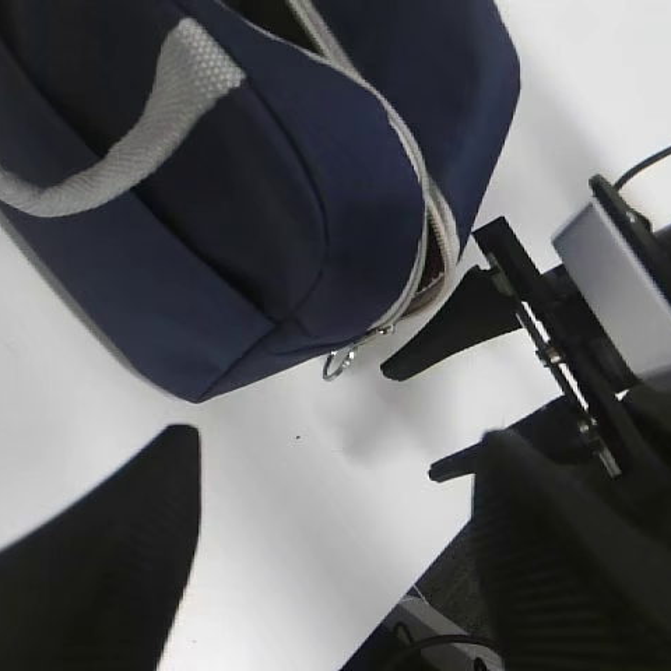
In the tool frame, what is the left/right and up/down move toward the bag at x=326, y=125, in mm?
Move the gripper 4mm left and 56mm up.
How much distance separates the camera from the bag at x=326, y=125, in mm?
Close to 163mm.
